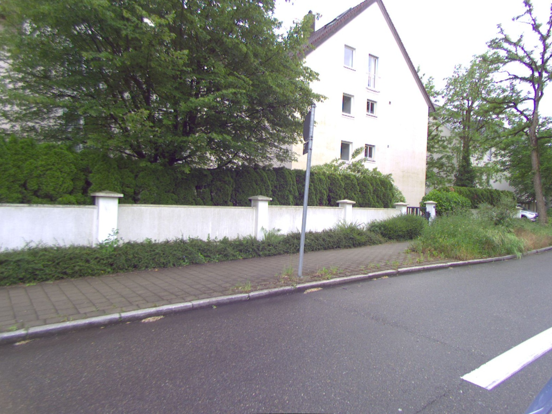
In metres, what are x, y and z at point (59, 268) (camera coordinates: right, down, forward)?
(-3.65, 1.00, 6.00)

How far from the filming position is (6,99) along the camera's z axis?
7220 mm

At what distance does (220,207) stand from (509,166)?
56.1 feet

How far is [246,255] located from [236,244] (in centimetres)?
55

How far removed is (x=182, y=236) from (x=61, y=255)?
103 inches

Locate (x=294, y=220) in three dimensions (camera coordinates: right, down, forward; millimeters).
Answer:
(585, 409, 10607)

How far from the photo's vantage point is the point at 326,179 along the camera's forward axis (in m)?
12.4

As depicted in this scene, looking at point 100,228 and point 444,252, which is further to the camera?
point 444,252

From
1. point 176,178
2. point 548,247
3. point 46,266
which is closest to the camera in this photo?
point 46,266

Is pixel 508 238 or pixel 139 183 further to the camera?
pixel 508 238

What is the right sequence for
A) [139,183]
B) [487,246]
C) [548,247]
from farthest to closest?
1. [548,247]
2. [487,246]
3. [139,183]

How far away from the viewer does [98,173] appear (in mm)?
7514

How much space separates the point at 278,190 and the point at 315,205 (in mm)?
1458

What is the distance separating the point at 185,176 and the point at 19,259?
3563mm

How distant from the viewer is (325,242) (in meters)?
10.2

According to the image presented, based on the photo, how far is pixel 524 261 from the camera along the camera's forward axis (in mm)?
9064

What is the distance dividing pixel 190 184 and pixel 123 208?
1789mm

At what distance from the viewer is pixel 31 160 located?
6774 mm

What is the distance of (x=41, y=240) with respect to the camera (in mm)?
6484

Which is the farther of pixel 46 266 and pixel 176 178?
pixel 176 178

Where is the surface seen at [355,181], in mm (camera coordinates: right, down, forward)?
(3063, -944, 13025)

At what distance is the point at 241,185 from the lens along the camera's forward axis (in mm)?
9754

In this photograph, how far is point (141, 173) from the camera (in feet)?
26.9
